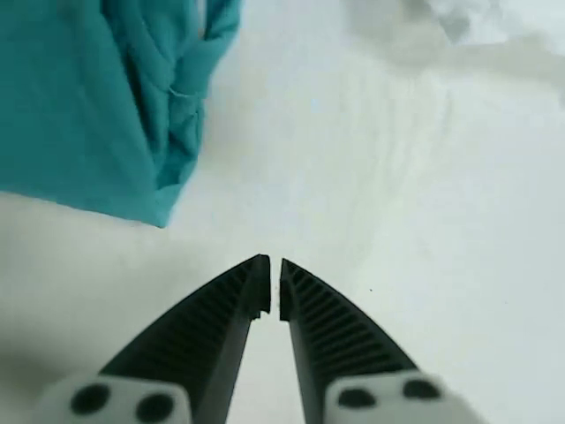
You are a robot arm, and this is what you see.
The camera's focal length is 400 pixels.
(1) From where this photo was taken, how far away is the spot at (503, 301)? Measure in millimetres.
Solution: 181
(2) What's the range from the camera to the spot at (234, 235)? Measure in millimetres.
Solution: 170
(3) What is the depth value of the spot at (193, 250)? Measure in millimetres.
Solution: 171
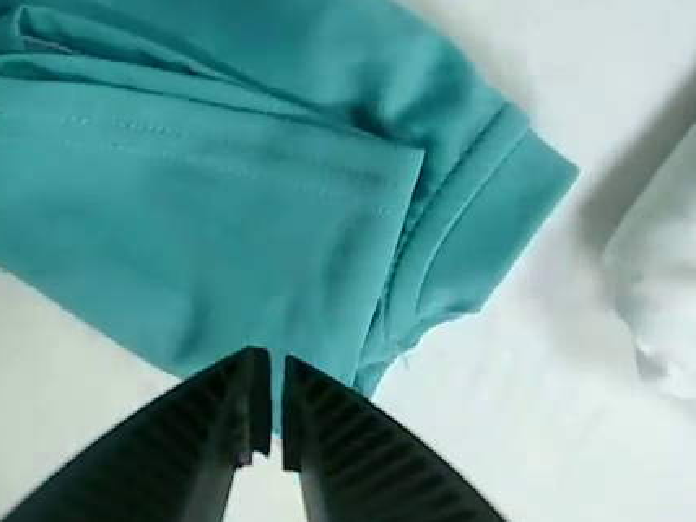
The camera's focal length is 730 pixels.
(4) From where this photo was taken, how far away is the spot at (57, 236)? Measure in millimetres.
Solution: 193
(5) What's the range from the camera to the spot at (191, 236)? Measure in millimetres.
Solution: 193
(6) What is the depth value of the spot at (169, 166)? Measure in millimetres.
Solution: 186
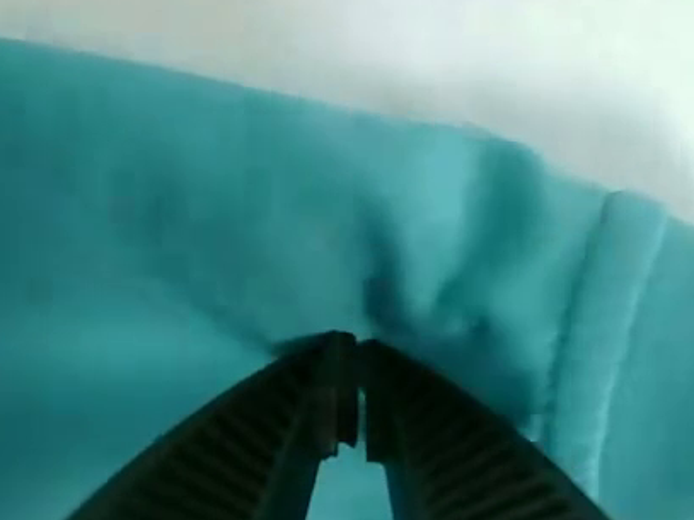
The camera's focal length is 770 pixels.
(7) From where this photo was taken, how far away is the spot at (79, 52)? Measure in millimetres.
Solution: 120
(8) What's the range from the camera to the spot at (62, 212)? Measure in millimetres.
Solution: 125
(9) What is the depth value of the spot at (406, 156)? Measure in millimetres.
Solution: 117
